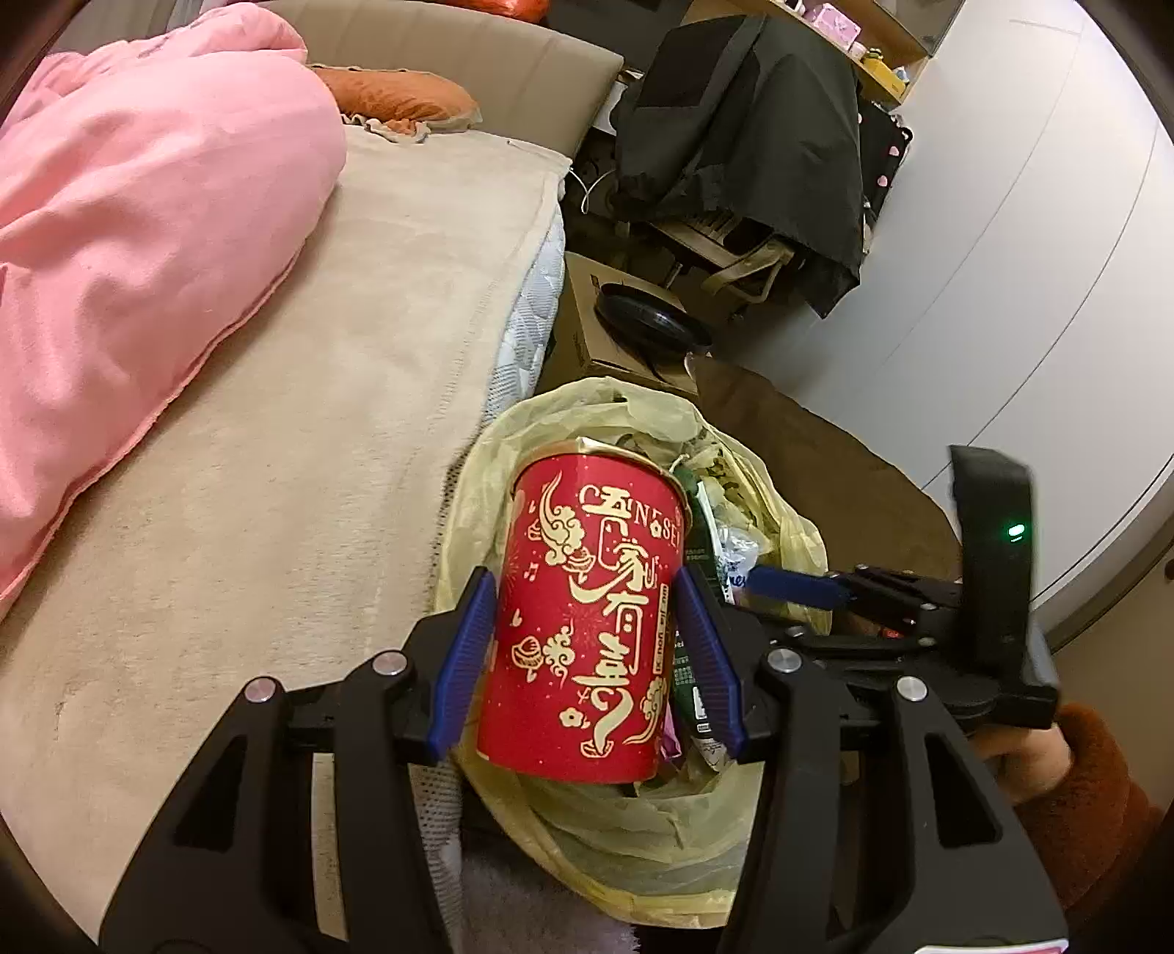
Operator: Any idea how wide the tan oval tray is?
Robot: Not visible
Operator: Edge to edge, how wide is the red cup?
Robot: 43 mm
